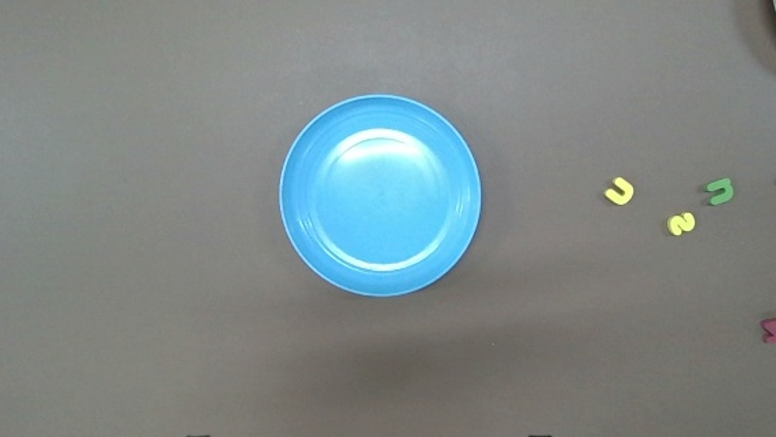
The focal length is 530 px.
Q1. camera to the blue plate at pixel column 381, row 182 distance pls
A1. 21.1 in.

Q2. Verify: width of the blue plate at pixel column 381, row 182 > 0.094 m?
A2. Yes.

